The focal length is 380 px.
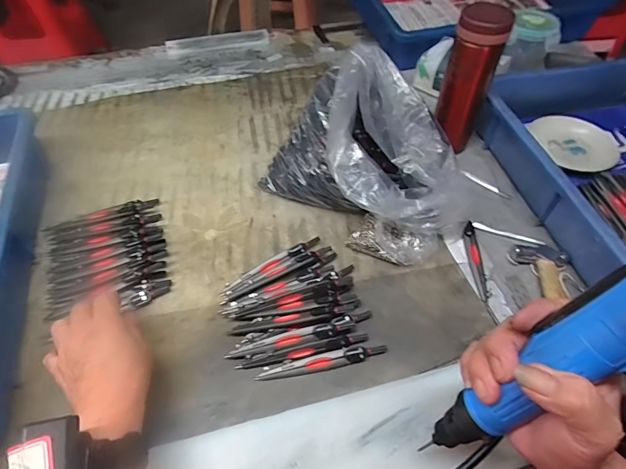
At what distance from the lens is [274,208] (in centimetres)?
50.7

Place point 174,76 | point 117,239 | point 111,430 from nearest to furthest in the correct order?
point 111,430 < point 117,239 < point 174,76

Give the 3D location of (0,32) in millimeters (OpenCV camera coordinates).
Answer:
(-1385, -894, 1681)

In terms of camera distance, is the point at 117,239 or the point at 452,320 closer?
the point at 452,320

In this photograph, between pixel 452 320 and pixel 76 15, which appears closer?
pixel 452 320

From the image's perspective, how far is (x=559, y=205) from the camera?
0.44 meters

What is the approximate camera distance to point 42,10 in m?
1.63

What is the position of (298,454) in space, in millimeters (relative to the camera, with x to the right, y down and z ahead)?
(-12, 189, 325)

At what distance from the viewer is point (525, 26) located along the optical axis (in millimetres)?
625

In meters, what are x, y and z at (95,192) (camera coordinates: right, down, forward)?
(-0.297, -0.057, 0.518)

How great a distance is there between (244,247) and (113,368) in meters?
0.20

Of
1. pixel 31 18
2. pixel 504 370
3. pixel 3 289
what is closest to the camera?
pixel 504 370

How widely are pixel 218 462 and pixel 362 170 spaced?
1.022 feet

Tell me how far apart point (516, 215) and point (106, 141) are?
60.1 centimetres

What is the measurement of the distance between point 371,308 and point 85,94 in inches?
24.17

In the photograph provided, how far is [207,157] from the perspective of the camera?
1.866 feet

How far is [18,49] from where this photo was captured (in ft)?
5.72

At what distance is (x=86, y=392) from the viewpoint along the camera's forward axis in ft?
0.96

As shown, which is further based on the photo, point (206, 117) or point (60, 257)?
point (206, 117)

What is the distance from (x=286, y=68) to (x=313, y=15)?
141.1 centimetres

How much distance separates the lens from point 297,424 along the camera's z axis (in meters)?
0.34

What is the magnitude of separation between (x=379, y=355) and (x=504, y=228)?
0.812ft

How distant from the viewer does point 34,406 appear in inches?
14.65
